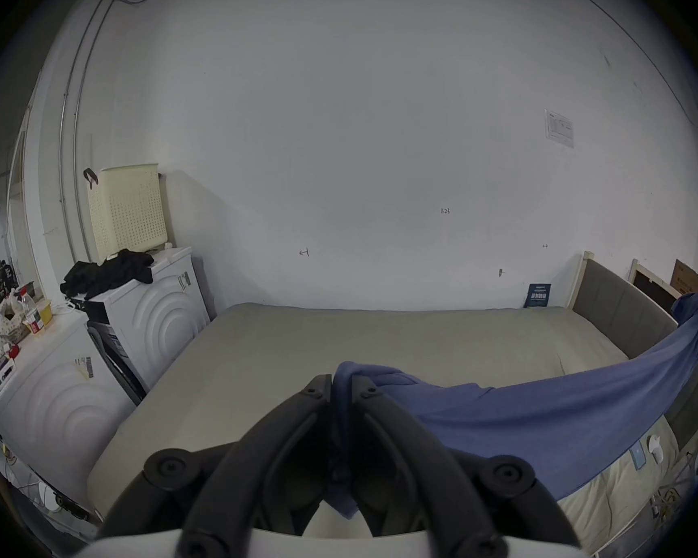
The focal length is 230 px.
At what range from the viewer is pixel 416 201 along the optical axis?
3.003 feet

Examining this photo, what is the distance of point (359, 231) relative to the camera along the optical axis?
99.3 cm

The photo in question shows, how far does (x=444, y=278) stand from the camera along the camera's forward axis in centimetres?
103.6

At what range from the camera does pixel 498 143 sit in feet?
2.49

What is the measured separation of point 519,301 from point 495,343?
0.46 meters

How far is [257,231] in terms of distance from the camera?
1037mm

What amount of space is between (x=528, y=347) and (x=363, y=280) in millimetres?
798

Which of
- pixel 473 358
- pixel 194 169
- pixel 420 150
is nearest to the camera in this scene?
pixel 473 358

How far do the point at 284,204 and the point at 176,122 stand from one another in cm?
83.4

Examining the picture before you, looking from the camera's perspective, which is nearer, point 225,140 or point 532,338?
point 532,338

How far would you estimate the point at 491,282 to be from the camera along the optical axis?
40.05 inches

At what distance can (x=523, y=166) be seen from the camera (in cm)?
77.8

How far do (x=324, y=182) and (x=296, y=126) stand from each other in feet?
0.94

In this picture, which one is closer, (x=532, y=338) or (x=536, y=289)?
(x=532, y=338)

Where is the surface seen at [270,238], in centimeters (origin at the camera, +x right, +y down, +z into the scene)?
(-37.5, -19.7, 104.5)

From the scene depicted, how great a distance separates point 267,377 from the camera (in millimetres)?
680

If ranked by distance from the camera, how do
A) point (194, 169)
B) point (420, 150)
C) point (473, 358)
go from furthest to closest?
point (194, 169), point (420, 150), point (473, 358)

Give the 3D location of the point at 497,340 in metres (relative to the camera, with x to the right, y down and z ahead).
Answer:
(0.606, 0.246, 0.791)

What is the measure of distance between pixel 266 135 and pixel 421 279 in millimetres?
975

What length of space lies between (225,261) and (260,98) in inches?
33.18

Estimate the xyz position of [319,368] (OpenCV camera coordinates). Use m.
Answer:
(-0.099, 0.298, 0.726)

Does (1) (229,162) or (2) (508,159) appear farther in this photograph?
(1) (229,162)

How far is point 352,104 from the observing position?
773 mm
